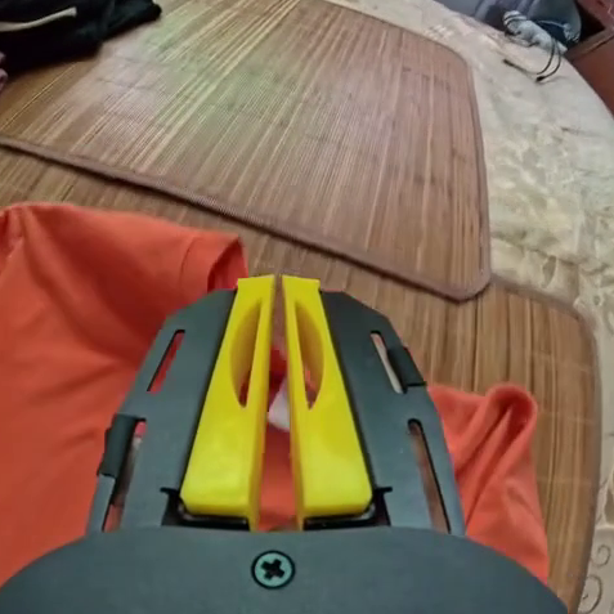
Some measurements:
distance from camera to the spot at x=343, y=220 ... 0.374 m
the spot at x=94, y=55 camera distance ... 0.416 m
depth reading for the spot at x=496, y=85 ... 0.623 m
